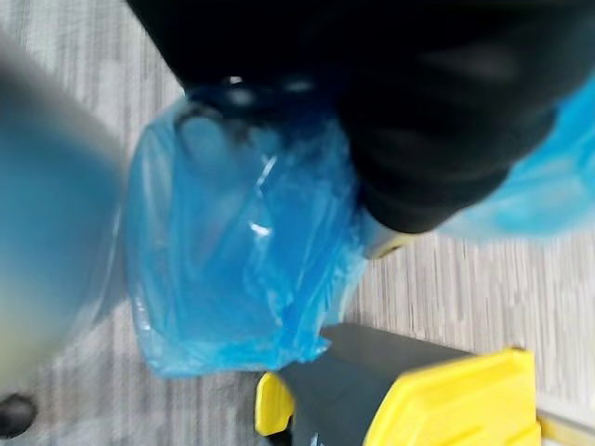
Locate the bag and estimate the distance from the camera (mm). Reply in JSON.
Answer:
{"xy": [232, 269], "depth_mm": 81}

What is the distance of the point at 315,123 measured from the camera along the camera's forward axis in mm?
75

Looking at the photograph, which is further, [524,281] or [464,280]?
[524,281]

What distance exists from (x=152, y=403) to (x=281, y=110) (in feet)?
2.113

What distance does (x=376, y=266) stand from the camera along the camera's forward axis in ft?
2.744

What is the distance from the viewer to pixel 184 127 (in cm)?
7.6

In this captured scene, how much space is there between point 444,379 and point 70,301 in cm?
39.0

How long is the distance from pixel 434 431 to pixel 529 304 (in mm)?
1300

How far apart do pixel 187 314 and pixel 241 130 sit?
0.175ft

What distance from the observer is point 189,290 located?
8.0 cm

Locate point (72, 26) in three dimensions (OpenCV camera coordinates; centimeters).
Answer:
(-41.3, -35.9, 48.8)

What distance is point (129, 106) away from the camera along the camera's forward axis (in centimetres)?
53.3

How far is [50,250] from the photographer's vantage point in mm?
62

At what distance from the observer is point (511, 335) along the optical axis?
117.0 cm

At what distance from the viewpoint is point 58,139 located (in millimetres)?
100

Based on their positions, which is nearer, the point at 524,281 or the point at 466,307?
the point at 466,307

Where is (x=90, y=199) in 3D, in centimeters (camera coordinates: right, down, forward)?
(-5.1, -0.8, 6.7)

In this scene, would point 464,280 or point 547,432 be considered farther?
point 464,280
